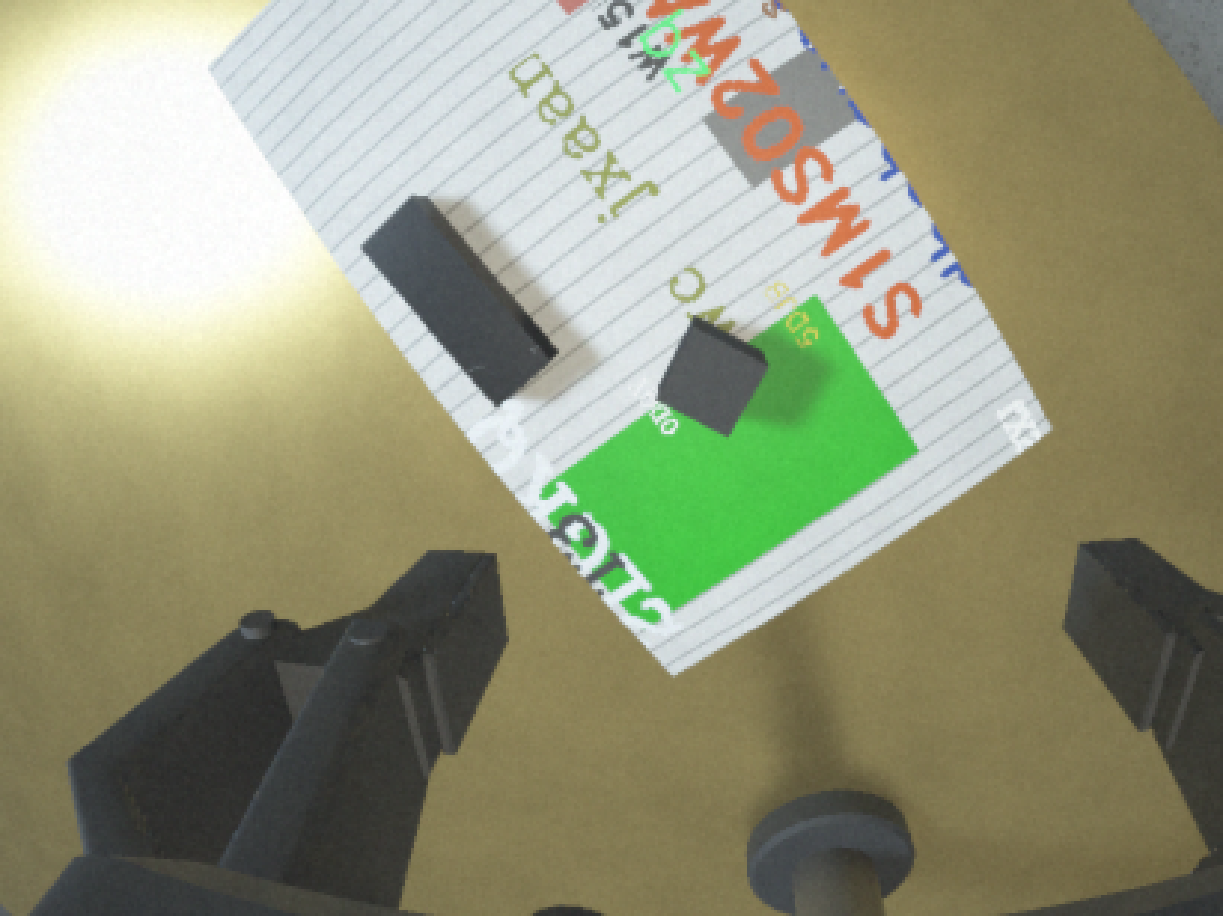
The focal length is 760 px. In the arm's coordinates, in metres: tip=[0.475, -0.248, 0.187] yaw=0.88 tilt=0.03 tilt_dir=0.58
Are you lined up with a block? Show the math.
Block: at (712, 376)
Where the gripper would land: (738, 360)
Error right in the image ≈ -0.009 m
Error up in the image ≈ -0.005 m
Image right, in the arm's axes = (cos(yaw), sin(yaw)) = (cos(0.88), sin(0.88)) = (0.637, 0.771)
Image up, in the arm's axes = (-sin(yaw), cos(yaw)) = (-0.771, 0.637)
Move = error right · image right + error up · image up = -0.009 · (0.637, 0.771) + (-0.005) · (-0.771, 0.637) = (-0.002, -0.010) m
Target = tip + move = (0.475, -0.248) + (-0.002, -0.010) = (0.473, -0.258) m
Distance to move = √((-0.002)² + (-0.010)²) = 0.010 m
Lined up (within 0.02 m)? 0.010 < 0.02, so yes
